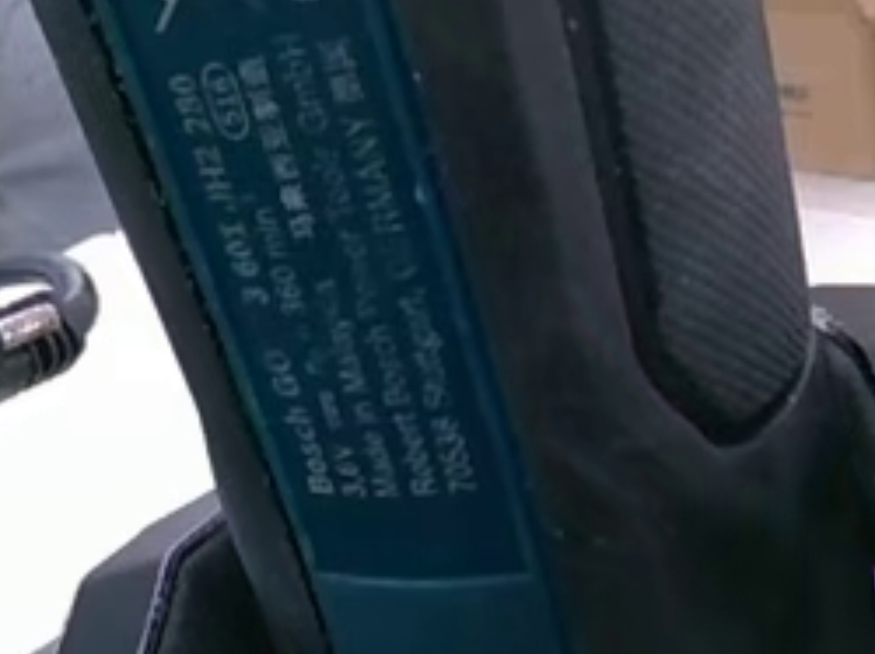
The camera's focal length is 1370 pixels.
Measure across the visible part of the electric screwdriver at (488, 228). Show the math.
True size ≈ 3.1 cm
Edge pixels: (154, 293), (787, 171)
Apparent size = √((787 − 154)² + (293 − 171)²) = 645 px
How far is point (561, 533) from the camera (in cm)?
6.5
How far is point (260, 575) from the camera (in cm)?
7.2
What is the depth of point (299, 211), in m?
0.061
